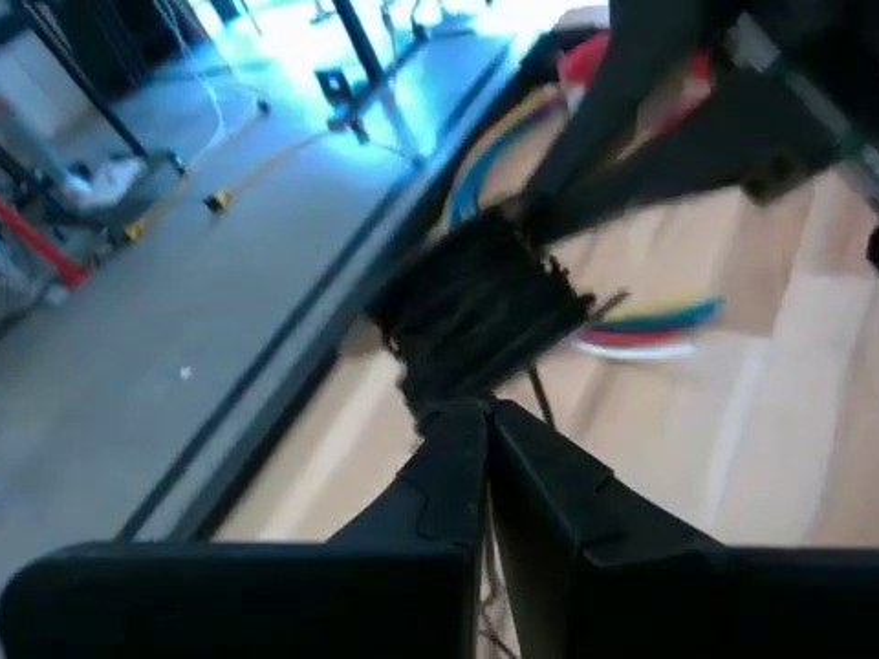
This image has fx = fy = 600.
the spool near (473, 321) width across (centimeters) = 4.6
